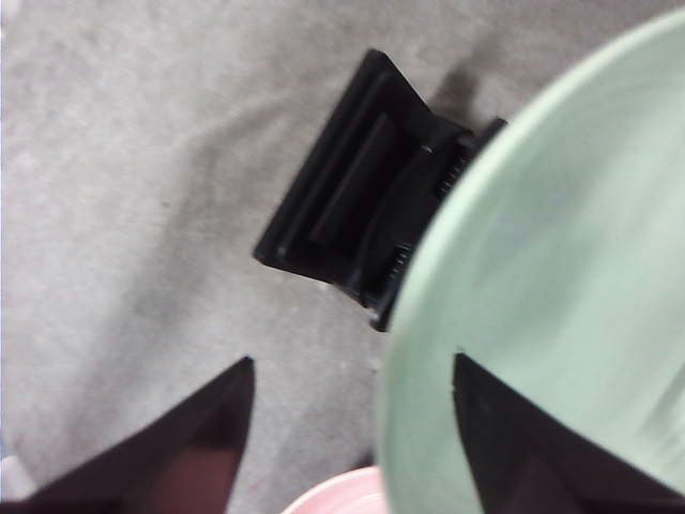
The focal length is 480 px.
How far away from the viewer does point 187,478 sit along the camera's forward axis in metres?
0.084

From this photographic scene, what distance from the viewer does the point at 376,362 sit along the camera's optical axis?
0.290 m

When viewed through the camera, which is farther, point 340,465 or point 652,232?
point 340,465

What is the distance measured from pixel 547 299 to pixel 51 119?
0.492 m

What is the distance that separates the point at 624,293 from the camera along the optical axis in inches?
6.95

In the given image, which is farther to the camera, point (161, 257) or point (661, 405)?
point (161, 257)

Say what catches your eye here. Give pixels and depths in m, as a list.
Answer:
- green plate [557,269]: 0.157 m
- rack [353,205]: 0.260 m

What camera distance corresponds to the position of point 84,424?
38.0 centimetres

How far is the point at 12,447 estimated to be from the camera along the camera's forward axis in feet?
1.350

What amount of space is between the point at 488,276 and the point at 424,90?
0.203 m

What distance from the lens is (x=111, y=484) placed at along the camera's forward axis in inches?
2.75

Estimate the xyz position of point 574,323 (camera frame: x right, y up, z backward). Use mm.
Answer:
(78, -24, -170)

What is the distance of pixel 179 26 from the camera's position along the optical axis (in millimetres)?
416

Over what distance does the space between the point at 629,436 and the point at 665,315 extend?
0.050 m

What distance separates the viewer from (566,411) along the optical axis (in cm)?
17.9

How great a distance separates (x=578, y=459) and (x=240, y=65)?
37.4 cm

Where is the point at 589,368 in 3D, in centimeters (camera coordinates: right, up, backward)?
(8.8, -4.2, -17.9)

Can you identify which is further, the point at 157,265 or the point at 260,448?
the point at 157,265
